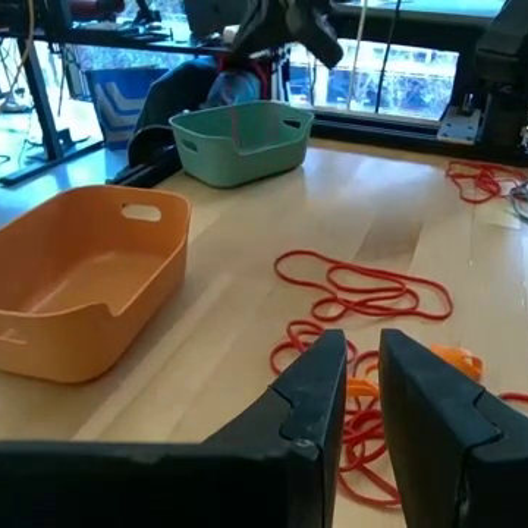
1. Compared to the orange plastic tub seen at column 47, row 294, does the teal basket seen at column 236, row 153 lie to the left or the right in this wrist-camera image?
right
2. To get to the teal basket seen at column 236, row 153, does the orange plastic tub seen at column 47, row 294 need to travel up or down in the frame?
up
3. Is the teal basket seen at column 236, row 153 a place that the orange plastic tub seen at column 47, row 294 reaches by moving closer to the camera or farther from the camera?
farther
